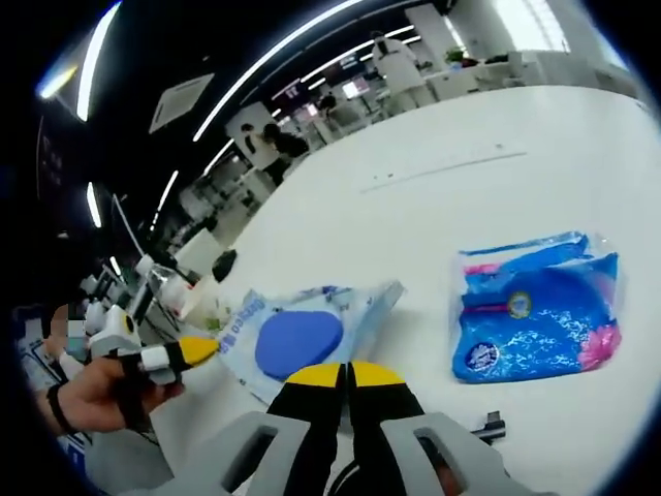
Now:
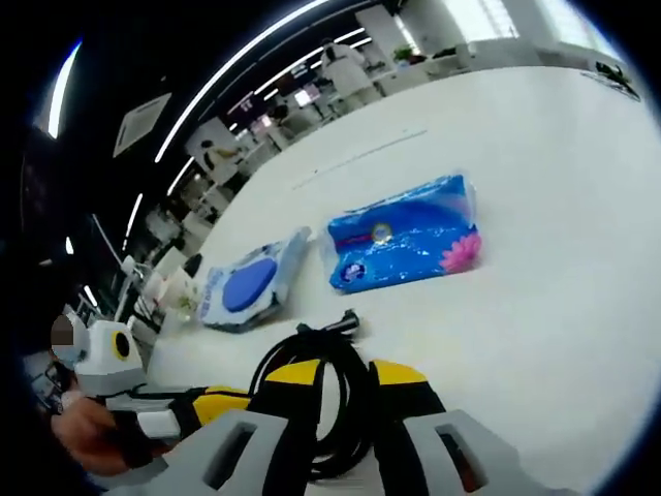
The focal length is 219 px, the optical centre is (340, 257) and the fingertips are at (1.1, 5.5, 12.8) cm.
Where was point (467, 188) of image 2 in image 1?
[618, 271]
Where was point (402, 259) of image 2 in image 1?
[540, 346]
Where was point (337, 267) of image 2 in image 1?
[460, 344]
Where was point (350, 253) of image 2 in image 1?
[479, 327]
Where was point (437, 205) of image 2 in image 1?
[583, 281]
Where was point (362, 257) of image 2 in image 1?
[492, 335]
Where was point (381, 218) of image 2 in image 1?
[522, 285]
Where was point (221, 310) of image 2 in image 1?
[252, 365]
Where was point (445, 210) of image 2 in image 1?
[589, 289]
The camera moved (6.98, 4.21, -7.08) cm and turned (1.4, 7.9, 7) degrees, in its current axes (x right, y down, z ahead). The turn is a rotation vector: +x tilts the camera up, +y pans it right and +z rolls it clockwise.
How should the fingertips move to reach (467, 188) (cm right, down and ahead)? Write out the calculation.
In image 1: (618, 271)
Lens distortion: too large to triangulate
Estimated depth ~ 14.3 cm
Right of the camera ~ 9.8 cm
Down from the camera ~ -5.4 cm
From the fingertips = (right, down, depth) - fingertips = (9.8, -5.4, 14.3) - (1.1, 5.5, 12.8) = (8.7, -10.9, 1.5) cm
Would the fingertips close on that exact spot? no
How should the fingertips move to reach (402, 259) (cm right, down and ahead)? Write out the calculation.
In image 1: (540, 346)
Lens distortion: too large to triangulate
Estimated depth ~ 17.1 cm
Right of the camera = (x - centre x) * depth / focal length = (402 - 340) * 17.1 / 219 = 4.8 cm
Down from the camera = (y - centre y) * depth / focal length = (259 - 257) * 17.1 / 219 = 0.2 cm
From the fingertips = (right, down, depth) - fingertips = (4.8, 0.2, 17.1) - (1.1, 5.5, 12.8) = (3.7, -5.3, 4.3) cm
Would the fingertips close on that exact spot? no
